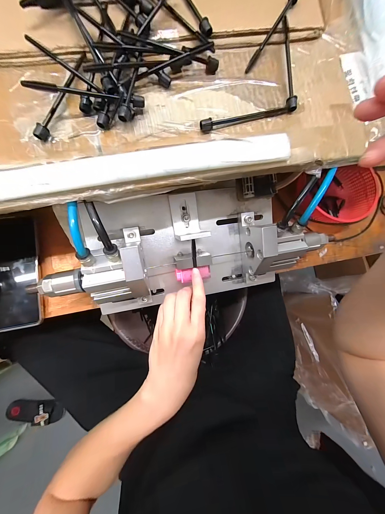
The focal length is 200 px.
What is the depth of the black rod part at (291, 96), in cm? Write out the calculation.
Opposite edges: (286, 15), (289, 112)
Real size ≈ 10.7 cm
Size in pixels = √((289 - 286)² + (112 - 15)²) = 97 px
Depth = focal length × real size / size in pixels = 200 × 10.7 / 97 = 22.1 cm
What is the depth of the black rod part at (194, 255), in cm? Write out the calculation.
Opposite edges: (193, 239), (195, 268)
Real size ≈ 3.8 cm
Size in pixels = √((195 - 193)² + (268 - 239)²) = 29 px
Depth = focal length × real size / size in pixels = 200 × 3.8 / 29 = 26.2 cm
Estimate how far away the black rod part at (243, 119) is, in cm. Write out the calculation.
Opposite edges: (200, 128), (286, 106)
Real size ≈ 9.4 cm
Size in pixels = √((286 - 200)² + (128 - 106)²) = 89 px
Depth = focal length × real size / size in pixels = 200 × 9.4 / 89 = 21.1 cm
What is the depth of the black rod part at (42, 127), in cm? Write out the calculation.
Opposite edges: (83, 51), (42, 141)
Real size ≈ 9.7 cm
Size in pixels = √((83 - 42)² + (141 - 51)²) = 99 px
Depth = focal length × real size / size in pixels = 200 × 9.7 / 99 = 19.6 cm
